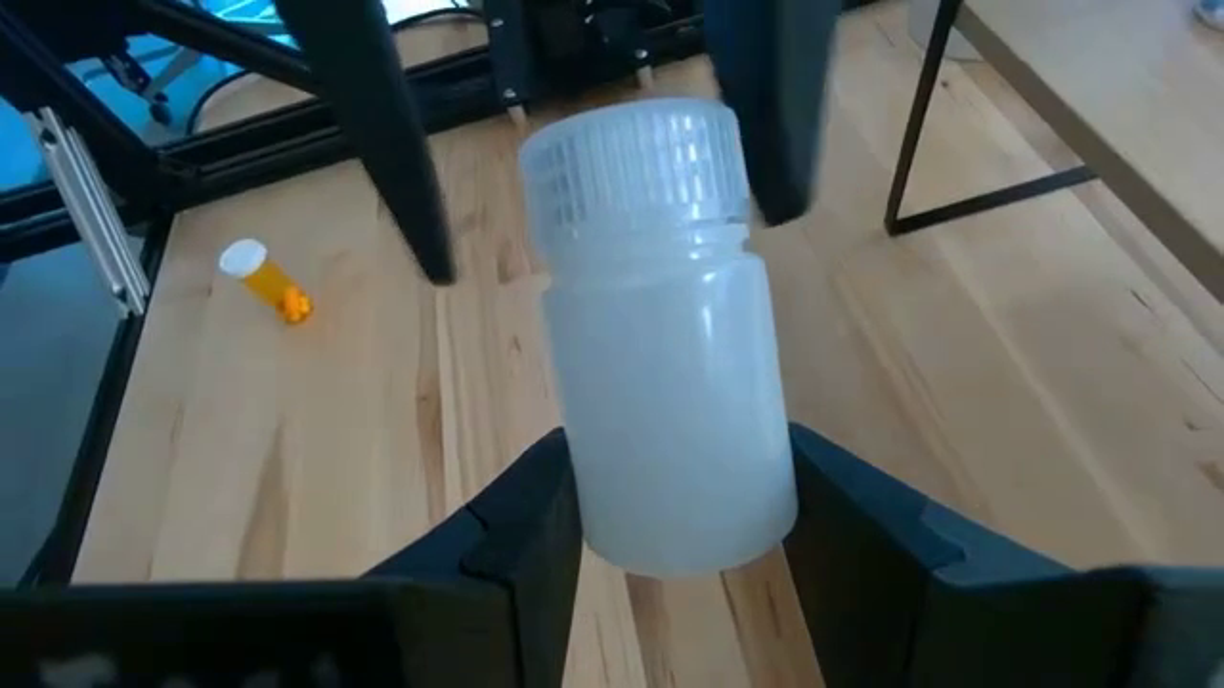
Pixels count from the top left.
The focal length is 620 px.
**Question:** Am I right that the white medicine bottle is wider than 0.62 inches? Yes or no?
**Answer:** Yes

